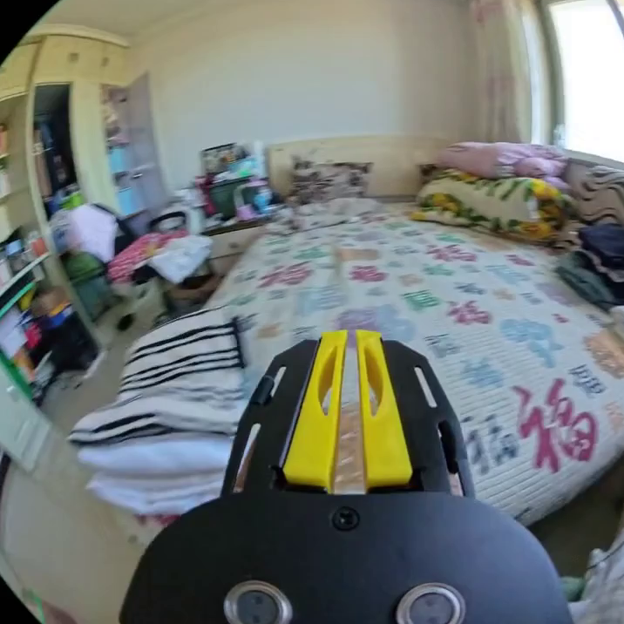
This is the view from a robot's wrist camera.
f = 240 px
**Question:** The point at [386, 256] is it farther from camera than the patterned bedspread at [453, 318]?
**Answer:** Yep.

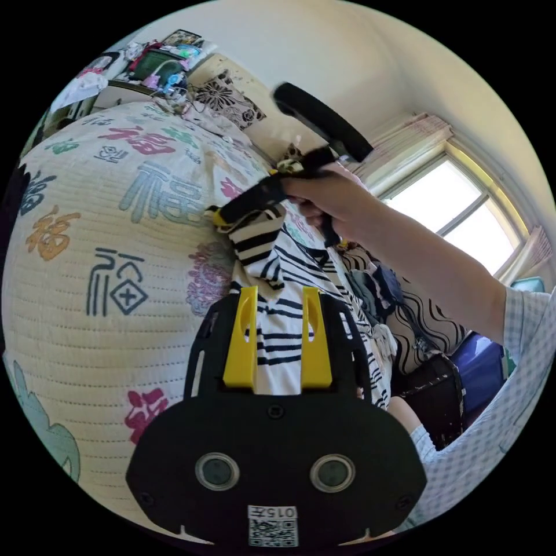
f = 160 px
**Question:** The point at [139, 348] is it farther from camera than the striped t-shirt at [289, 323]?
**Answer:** Nope.

